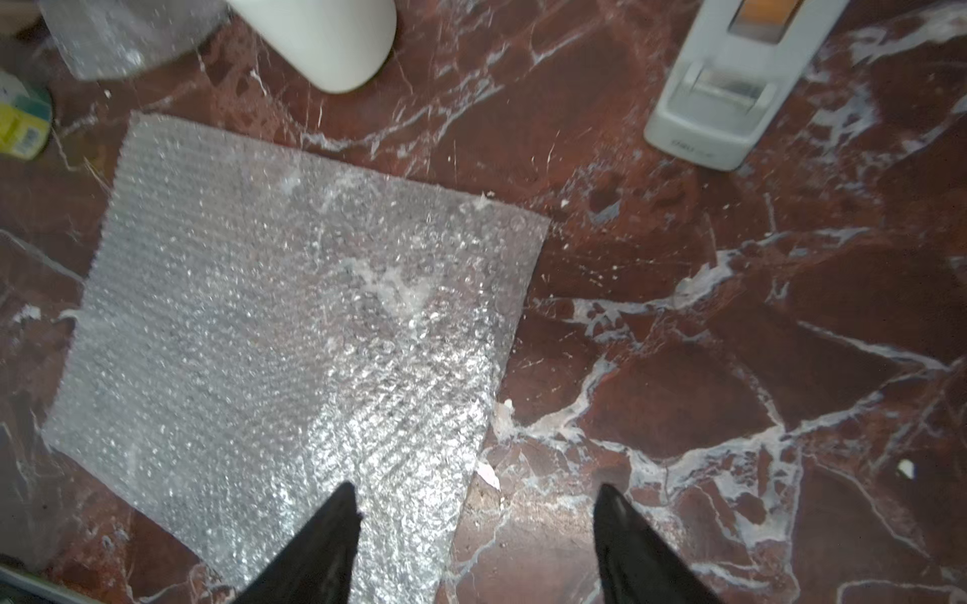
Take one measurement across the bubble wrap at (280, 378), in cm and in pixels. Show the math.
Real span ≈ 30.6 cm
Edge pixels: (224, 576), (341, 163)
Span in the image = √((341 - 224)² + (576 - 163)²) = 429 px
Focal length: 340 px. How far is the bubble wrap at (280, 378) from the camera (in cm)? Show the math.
Depth = focal length · real span / span in the image = 340 · 30.6 / 429 = 24.3 cm
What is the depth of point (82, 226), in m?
0.333
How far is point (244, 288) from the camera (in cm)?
27.1
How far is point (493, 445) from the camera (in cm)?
20.9
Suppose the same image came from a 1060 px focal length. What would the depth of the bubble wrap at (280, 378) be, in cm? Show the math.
Depth = focal length · real span / span in the image = 1060 · 30.6 / 429 = 75.6 cm
